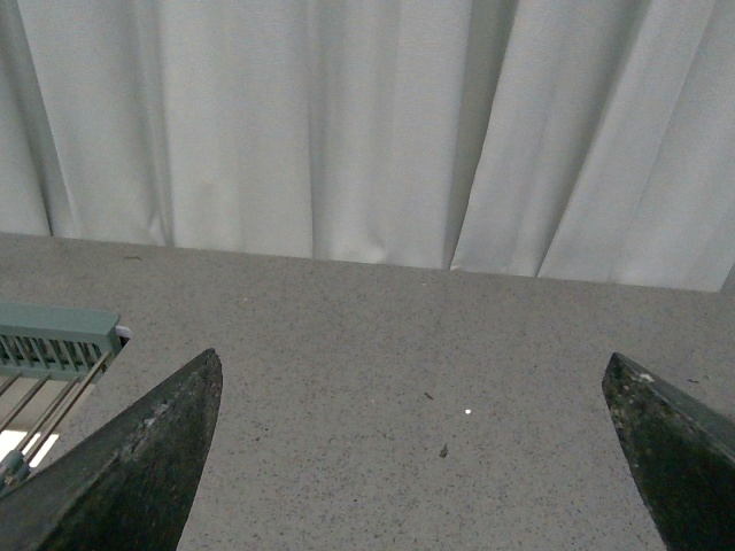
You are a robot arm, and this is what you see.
> Which one is farther, camera-wise: the spot at x=93, y=200 or the spot at x=587, y=371?
spot at x=93, y=200
> Which one is farther, camera-wise: the spot at x=505, y=52 or the spot at x=105, y=432?
spot at x=505, y=52
> From the camera, how far is the spot at x=497, y=320, in metres? Digits only.
0.570
> Say whether the spot at x=142, y=29 is located less than 1.1 metres from the camera that shot this. True or false?
True
> Let me know the depth of the spot at x=486, y=71. (in metres) Digits only.
0.536
